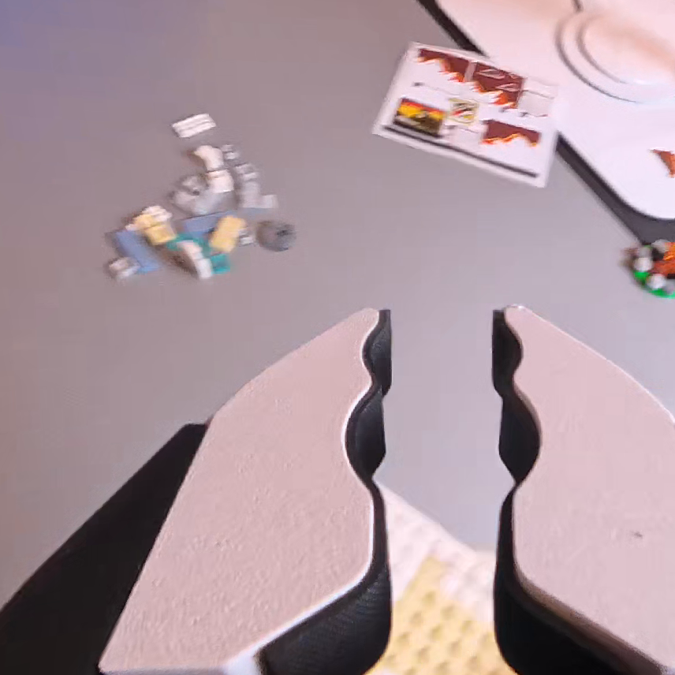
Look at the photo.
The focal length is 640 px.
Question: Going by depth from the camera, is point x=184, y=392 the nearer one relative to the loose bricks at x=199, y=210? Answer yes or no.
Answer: yes

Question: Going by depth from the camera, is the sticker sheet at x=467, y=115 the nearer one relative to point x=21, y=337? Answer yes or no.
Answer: no

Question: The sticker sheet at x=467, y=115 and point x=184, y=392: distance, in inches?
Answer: 8.7 in

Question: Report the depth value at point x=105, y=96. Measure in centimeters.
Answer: 35.5 cm

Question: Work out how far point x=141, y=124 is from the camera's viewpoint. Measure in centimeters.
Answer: 34.6 cm

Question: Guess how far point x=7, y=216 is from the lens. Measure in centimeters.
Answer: 31.6 cm

